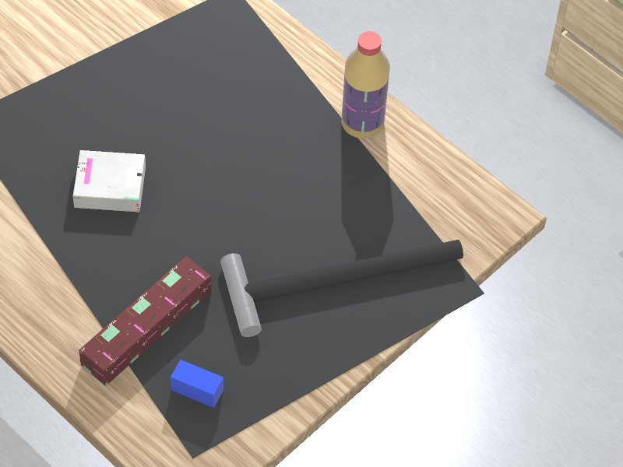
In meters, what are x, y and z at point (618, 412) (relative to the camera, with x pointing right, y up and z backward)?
(0.514, -0.299, -3.297)

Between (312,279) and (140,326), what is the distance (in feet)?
0.750

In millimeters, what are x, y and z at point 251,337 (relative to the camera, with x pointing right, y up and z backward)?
(-76, -131, -2475)

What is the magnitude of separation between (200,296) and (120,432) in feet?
0.685

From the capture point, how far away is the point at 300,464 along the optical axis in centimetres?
322.7

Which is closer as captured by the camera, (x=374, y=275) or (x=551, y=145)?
(x=374, y=275)

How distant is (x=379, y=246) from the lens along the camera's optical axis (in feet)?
8.382

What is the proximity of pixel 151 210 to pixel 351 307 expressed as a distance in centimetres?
29.7

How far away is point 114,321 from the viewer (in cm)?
243.6

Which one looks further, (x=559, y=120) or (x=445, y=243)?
(x=559, y=120)

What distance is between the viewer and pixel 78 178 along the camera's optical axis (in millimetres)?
2565

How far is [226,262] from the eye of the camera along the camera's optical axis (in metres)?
2.506

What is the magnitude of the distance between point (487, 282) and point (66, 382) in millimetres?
1172

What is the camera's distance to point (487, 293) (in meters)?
3.417

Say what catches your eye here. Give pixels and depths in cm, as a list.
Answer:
- bottle [365,88]: 255.6 cm

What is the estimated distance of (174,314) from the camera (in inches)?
96.89

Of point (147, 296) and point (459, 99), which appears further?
point (459, 99)

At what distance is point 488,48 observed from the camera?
3714 millimetres
